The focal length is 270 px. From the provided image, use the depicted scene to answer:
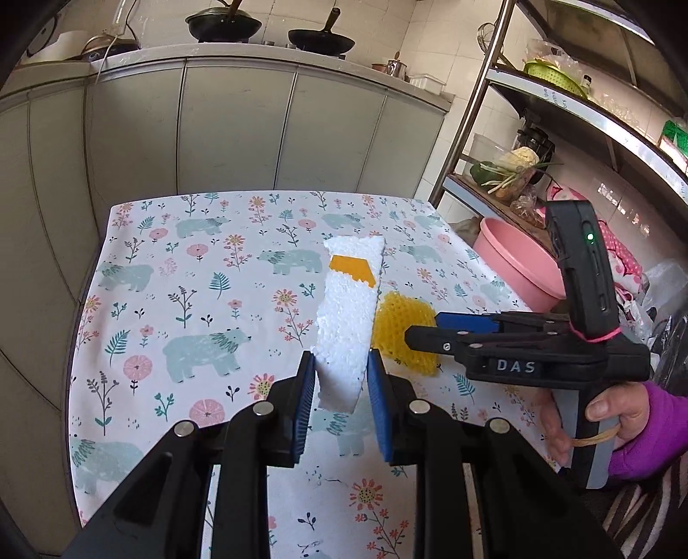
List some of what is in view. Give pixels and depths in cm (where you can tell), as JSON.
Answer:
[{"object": "white styrofoam slab", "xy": [348, 318], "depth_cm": 13.0}, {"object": "net", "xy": [400, 331]}, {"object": "metal shelf rack", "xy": [559, 129]}]

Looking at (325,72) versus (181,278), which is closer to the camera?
(181,278)

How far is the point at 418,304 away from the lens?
0.783ft

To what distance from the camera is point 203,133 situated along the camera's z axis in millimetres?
695

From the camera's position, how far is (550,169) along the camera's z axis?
67.7 cm

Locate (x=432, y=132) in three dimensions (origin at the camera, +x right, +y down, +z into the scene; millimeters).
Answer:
(440, -787, 1080)

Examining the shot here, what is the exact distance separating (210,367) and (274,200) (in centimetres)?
24.2

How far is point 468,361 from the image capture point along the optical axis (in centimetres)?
13.1

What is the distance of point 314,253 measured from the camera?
0.277 meters

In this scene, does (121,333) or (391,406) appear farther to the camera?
(121,333)

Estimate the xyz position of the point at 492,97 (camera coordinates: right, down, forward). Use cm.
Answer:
(65.9, -86.0, 79.1)

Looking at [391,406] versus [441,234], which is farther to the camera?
[441,234]

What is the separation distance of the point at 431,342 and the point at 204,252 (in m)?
0.219

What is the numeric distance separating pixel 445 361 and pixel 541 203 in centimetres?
90.0

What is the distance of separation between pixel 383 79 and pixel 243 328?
1.094 m

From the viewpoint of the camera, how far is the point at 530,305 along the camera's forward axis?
356mm

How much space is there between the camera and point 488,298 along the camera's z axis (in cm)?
30.9

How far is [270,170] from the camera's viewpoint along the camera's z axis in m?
0.926
